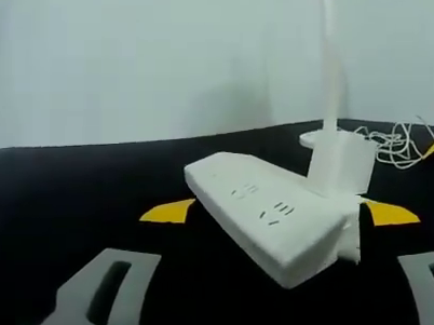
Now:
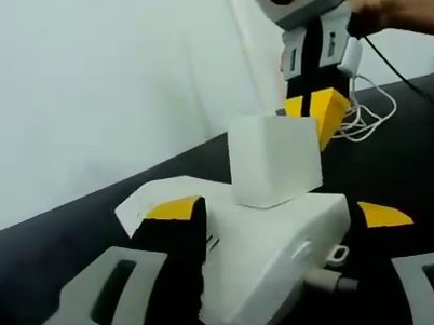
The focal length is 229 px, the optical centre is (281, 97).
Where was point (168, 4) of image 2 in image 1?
out of view
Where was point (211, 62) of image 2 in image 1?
[288, 56]
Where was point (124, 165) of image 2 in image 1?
[183, 125]
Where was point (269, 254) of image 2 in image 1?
[326, 226]
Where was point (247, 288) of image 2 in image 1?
[308, 244]
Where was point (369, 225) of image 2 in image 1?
on the gripper
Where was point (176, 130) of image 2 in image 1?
[240, 108]
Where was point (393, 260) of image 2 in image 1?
on the gripper
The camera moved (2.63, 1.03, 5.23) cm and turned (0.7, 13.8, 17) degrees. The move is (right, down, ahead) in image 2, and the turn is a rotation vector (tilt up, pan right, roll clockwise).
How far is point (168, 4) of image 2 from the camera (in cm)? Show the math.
In image 1: out of view, so can't triangulate
Depth ≈ 62.7 cm
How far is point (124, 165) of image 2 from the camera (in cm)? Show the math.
In image 1: (183, 125)
Lens distortion: too large to triangulate
Depth ≈ 44.4 cm
